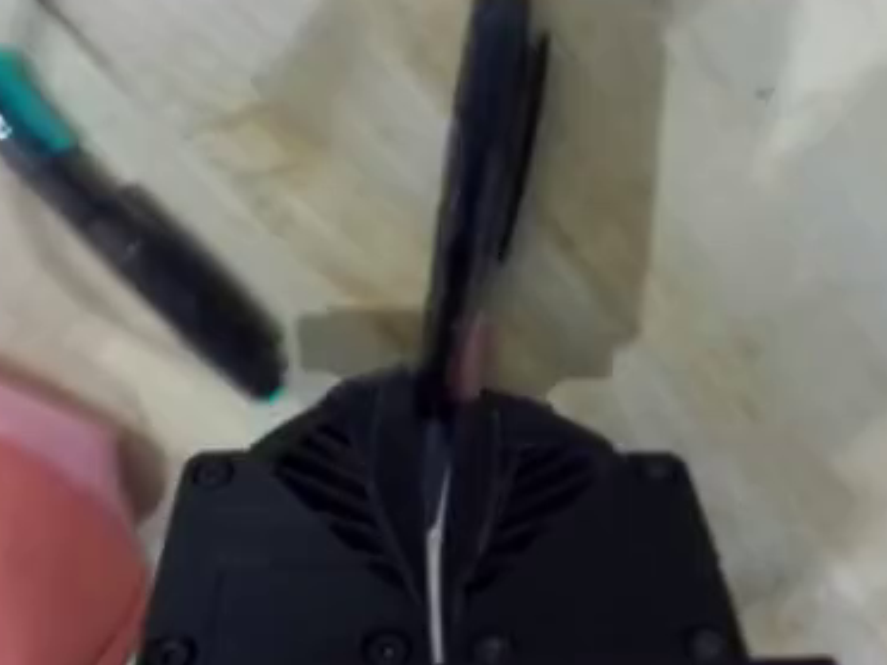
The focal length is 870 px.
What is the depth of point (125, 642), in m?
0.188
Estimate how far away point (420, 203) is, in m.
0.184
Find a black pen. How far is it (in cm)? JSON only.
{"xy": [196, 296], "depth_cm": 19.0}
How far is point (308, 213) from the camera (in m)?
0.186
